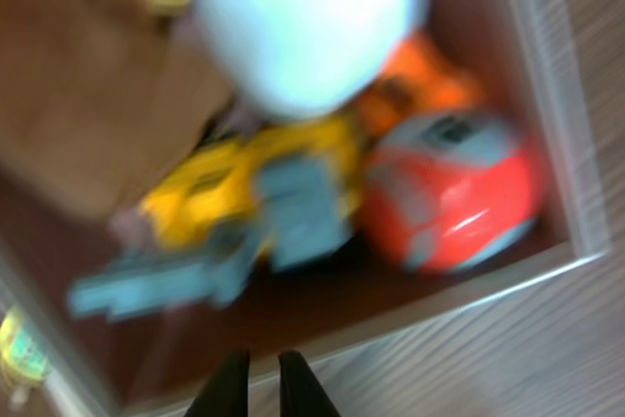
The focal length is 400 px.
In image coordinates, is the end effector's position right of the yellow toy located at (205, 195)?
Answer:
Yes.
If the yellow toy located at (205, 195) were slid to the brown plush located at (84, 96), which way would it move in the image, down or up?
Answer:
Up.
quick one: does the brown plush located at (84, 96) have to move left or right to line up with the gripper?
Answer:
Right.
